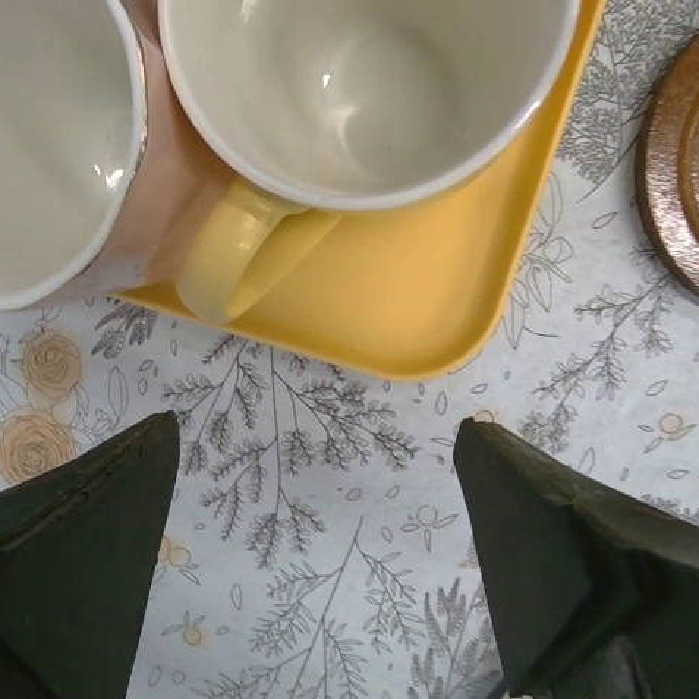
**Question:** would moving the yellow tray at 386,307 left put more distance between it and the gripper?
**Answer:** no

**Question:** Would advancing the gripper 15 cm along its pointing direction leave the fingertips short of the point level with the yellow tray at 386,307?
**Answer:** no

